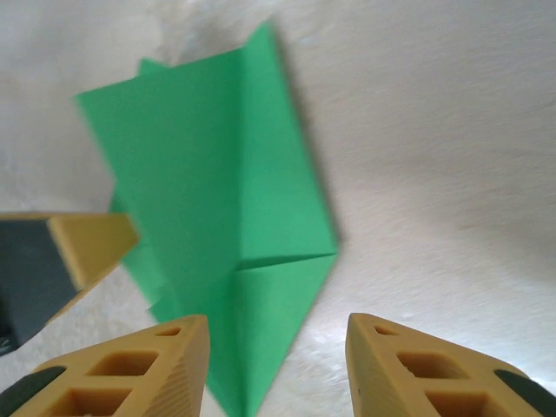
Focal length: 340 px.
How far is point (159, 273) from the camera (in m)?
0.145
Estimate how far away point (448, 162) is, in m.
0.116
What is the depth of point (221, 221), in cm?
16.1
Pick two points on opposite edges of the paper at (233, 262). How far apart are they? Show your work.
True size ~ 15.6 cm
Edge pixels: (174, 68), (270, 382)
Size in the image = sqrt((270 - 174)**2 + (382 - 68)**2) = 328 px
